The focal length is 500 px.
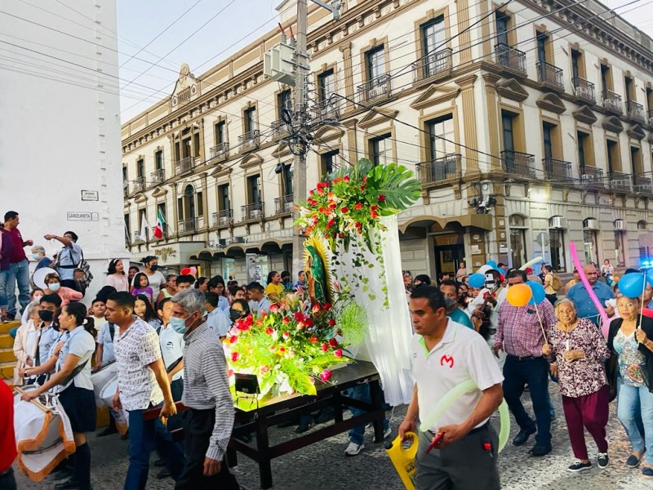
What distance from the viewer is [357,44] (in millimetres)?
20656

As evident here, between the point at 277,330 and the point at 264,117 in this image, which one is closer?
the point at 277,330

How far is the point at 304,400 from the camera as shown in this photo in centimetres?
453

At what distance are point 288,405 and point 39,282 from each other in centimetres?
670

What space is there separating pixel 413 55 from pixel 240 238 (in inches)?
502

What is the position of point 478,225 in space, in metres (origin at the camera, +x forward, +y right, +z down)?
(16.50, 5.02, -0.63)

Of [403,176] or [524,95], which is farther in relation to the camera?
[524,95]

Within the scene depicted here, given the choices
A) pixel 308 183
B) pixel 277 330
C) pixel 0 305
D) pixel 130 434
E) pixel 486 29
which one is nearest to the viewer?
pixel 130 434

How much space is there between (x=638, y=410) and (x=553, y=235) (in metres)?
17.0

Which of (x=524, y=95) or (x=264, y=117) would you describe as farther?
(x=264, y=117)

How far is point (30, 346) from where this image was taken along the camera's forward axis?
579 cm

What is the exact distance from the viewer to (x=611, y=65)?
2412cm

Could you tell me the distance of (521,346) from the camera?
16.9ft

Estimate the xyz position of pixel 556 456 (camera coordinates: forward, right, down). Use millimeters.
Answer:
(4828, 2215, 2034)

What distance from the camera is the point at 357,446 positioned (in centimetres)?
516

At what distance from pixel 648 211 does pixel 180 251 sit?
2530cm

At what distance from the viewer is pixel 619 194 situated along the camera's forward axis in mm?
23750

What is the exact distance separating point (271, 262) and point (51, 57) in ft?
49.3

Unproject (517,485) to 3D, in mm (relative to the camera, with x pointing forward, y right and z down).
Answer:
(4242, 1622, 2036)

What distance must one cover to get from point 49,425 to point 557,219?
19109 mm

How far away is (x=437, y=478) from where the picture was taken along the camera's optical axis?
9.58 ft

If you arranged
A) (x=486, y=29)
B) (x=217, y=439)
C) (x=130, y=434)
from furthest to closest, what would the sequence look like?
1. (x=486, y=29)
2. (x=130, y=434)
3. (x=217, y=439)

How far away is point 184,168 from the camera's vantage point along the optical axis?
30172 millimetres
